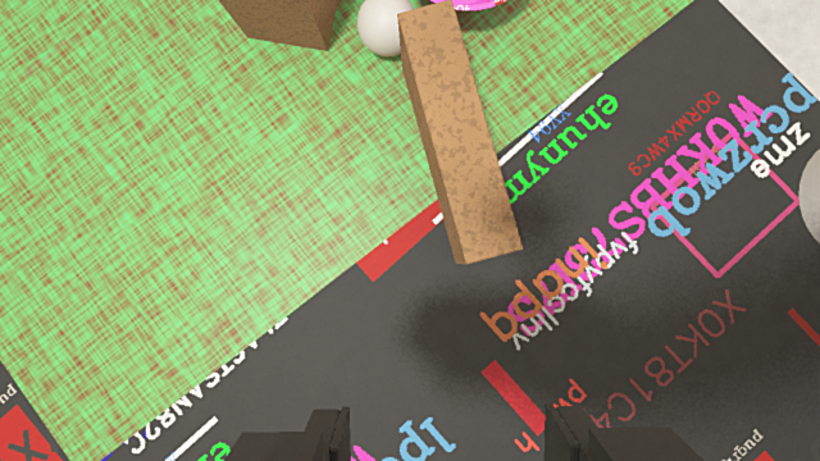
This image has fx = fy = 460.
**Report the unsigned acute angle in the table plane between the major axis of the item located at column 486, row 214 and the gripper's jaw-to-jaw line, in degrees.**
Approx. 76 degrees.

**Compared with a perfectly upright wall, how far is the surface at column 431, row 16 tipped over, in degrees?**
Approx. 90 degrees.

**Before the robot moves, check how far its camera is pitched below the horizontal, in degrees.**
Approx. 86 degrees.

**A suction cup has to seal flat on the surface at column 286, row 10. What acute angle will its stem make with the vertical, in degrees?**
Approx. 90 degrees.

